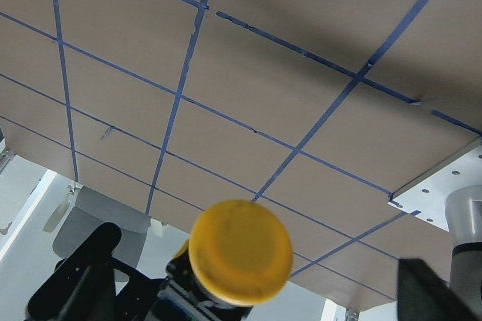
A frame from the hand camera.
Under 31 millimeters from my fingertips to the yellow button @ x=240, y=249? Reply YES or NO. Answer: NO
